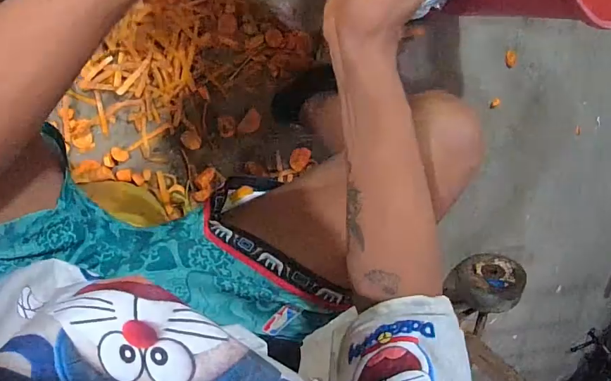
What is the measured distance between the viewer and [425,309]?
35.1 centimetres

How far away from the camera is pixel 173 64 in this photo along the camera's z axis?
0.753 meters

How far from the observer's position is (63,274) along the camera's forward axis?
0.334 metres

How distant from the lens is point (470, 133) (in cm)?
41.1

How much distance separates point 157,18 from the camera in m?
0.703

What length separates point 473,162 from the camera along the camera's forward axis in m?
0.421

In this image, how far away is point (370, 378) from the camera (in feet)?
1.015

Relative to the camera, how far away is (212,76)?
2.624 ft

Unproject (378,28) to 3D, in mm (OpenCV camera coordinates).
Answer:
(54, -103, 271)

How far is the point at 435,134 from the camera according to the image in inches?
15.35
